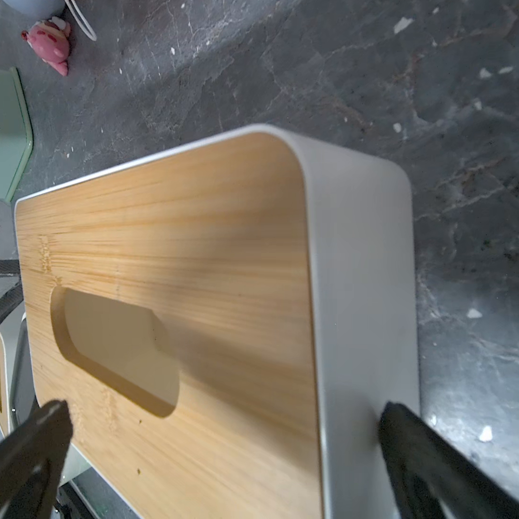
(1) What does the arm have to do, in the gripper's frame, to bring its fingertips to the pink toy?
A: right by 182 millimetres, up by 111 millimetres and forward by 300 millimetres
B: left by 182 millimetres, up by 111 millimetres and forward by 300 millimetres
C: left by 182 millimetres, down by 111 millimetres and forward by 300 millimetres
D: right by 182 millimetres, down by 111 millimetres and forward by 300 millimetres
Solution: B
